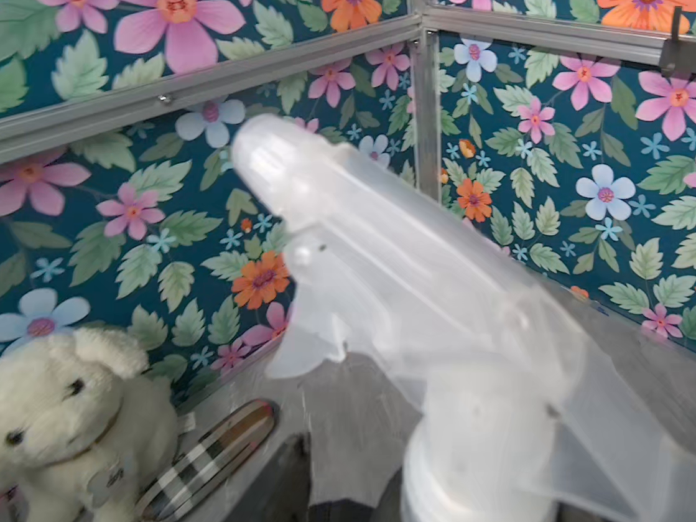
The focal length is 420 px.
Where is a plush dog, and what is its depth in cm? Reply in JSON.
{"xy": [62, 425], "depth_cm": 38.8}
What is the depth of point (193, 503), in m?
0.480
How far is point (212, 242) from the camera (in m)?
0.593
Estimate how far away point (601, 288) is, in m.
0.701
